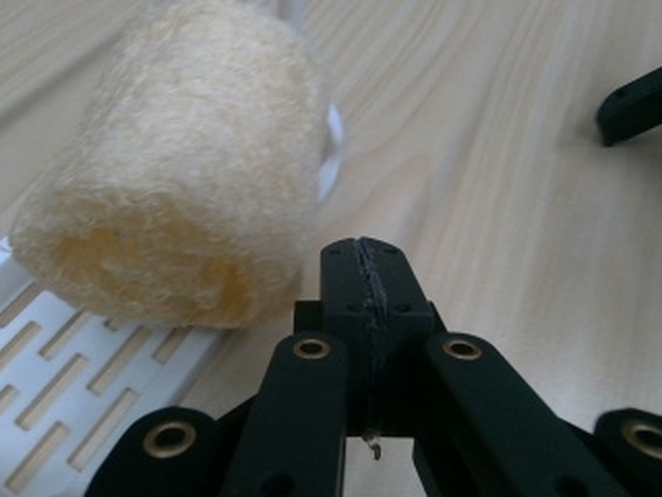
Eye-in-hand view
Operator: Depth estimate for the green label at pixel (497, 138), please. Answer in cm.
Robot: This image doesn't seem to have a green label in it.
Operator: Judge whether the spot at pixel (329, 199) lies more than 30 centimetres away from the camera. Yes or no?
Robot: no
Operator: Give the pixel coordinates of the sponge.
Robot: (181, 177)
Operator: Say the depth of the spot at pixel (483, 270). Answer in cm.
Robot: I'd say 15.7 centimetres.
